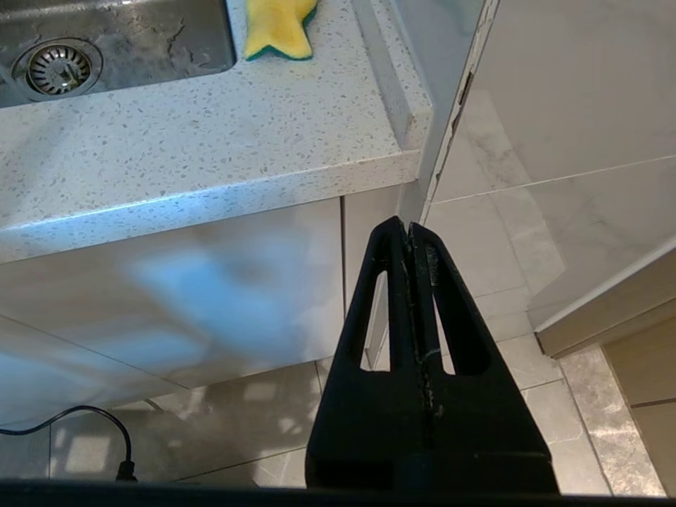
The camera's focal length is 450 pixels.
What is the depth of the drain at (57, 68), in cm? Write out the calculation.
Real size: about 11.4 cm
Edges: (12, 75), (102, 62)
Size in pixels = sqrt((102 - 12)^2 + (75 - 62)^2) = 91 px
Distance = focal length * real size / size in pixels = 450 * 11.4 / 91 = 56.4 cm
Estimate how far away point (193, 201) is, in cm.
29.1
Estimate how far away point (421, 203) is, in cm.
34.3
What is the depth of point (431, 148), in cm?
28.9
